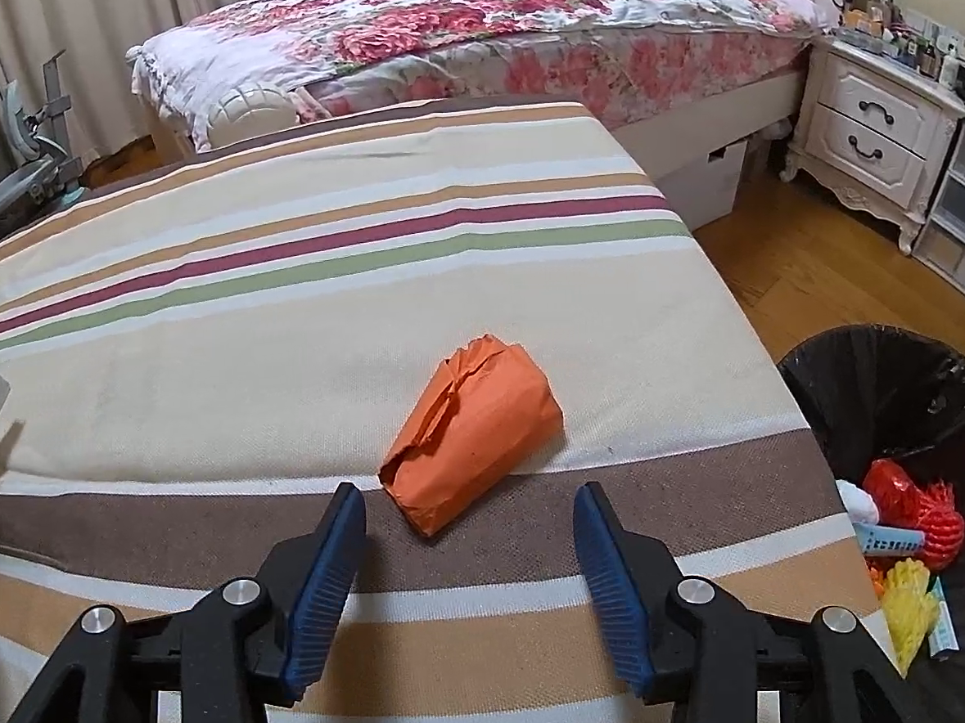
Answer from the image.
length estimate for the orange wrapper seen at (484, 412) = 0.051 m
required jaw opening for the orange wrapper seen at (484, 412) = 0.032 m
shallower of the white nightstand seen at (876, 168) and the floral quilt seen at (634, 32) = the floral quilt
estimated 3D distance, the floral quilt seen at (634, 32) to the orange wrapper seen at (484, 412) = 0.828 m
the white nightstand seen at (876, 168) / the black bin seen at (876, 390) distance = 1.445 m
